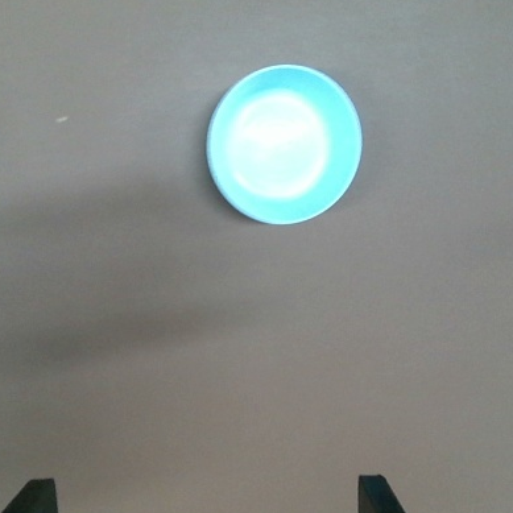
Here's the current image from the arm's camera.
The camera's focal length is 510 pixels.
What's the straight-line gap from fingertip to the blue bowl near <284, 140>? ~13 inches
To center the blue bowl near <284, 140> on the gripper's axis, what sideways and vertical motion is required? 2 inches right, 6 inches up
